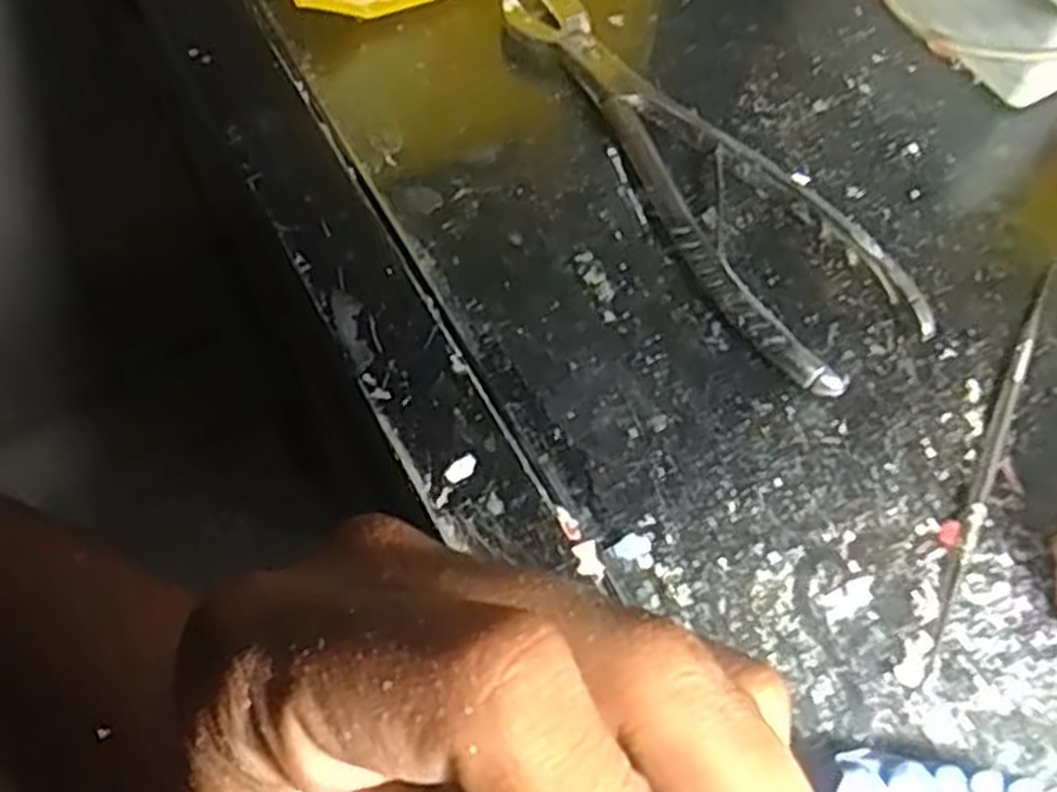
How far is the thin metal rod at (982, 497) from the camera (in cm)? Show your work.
Edge pixels: (1052, 265), (915, 690)
Physical size ~ 13.3 cm
Size in the image = sqrt((1052 - 915)**2 + (690 - 265)**2) = 447 px
Focal length ~ 960 px
Distance = focal length * physical size / size in the image = 960 * 13.3 / 447 = 28.6 cm
